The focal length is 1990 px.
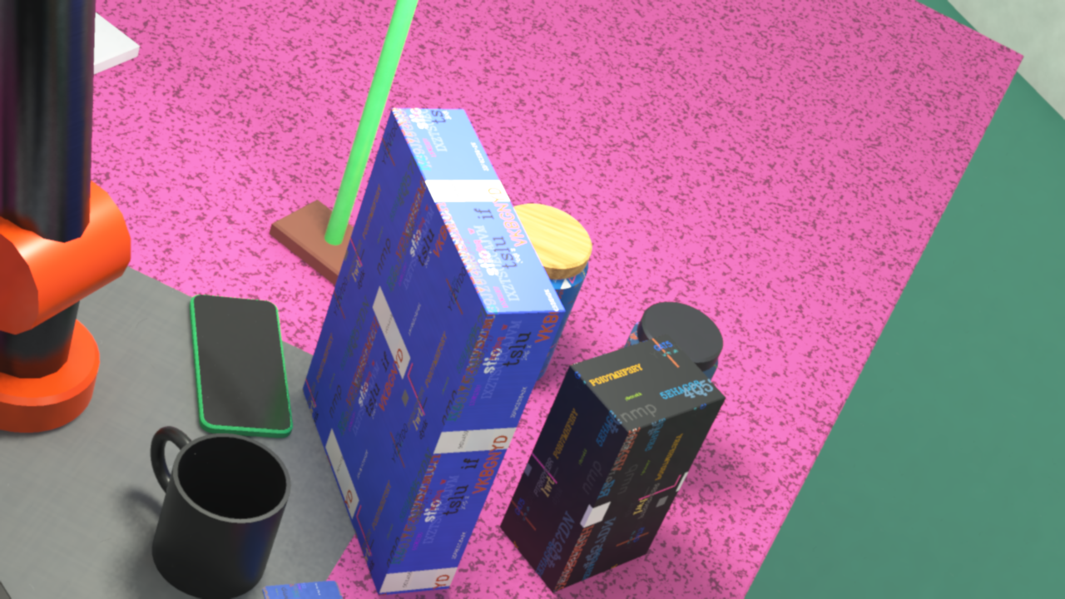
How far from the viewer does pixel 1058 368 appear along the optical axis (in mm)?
3134

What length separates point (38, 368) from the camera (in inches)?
54.17

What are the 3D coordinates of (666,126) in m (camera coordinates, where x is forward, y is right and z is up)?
(1.914, 0.129, 0.167)

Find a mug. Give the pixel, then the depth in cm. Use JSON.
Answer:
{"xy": [221, 489], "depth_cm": 136.8}

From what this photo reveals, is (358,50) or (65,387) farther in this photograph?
(358,50)

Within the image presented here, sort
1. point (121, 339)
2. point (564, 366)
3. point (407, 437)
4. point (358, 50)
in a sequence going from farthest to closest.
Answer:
point (358, 50) → point (564, 366) → point (121, 339) → point (407, 437)

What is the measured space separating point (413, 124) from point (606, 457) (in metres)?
0.259

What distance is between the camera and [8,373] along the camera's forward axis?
1.375 metres

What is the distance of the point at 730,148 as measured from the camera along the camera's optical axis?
1918 mm

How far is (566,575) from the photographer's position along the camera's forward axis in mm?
1418

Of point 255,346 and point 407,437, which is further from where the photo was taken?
point 255,346

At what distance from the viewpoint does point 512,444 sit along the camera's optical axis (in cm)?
152.6

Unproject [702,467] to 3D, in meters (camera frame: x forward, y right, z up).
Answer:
(1.571, 0.134, -0.133)

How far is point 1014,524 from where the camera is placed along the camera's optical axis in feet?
9.264

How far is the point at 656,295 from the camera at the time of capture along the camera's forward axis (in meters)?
1.715

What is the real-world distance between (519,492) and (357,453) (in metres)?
0.121

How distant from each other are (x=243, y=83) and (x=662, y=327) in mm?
504

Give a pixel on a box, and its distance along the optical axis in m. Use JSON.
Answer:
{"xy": [610, 460], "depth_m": 1.341}

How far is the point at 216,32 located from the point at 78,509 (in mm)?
595
